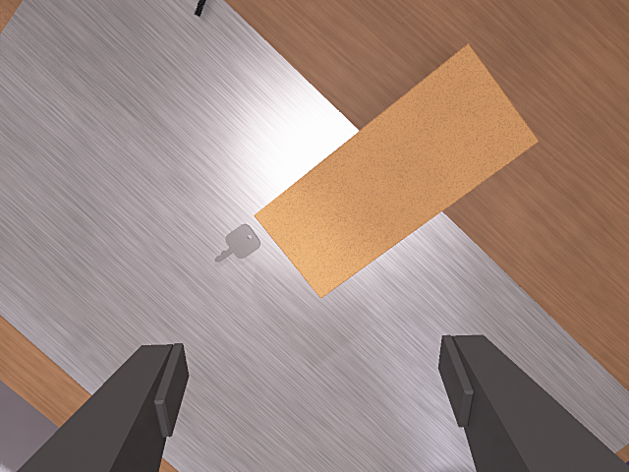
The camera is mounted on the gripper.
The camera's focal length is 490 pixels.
By how much, and which way, is the key off to the side of the gripper? Use a full sentence.
Answer: The lateral move that lines the hand up with the key is 0.058 m left.
Distance, please: fingertips to the box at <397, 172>. Use a full sentence.
Answer: The straight-line distance between the gripper tips and the box is 0.268 m.
The spot at <93, 180>, left or right of the fingertips, and how much? Use a full sentence.
Answer: The lateral shift required before the jaws line up with the spot at <93, 180> is 0.188 m left.
In which direction and by how much should the end effector translate sideways to align with the spot at <55, 123>? Use a full sentence.
Answer: In the left-right direction, the spot at <55, 123> is displaced from the claw by 0.218 m left.
lateral offset of the spot at <254, 158> from the gripper fingers? Use a full sentence.
Answer: Measured left/right from the fingertips, the spot at <254, 158> sits 0.044 m left.
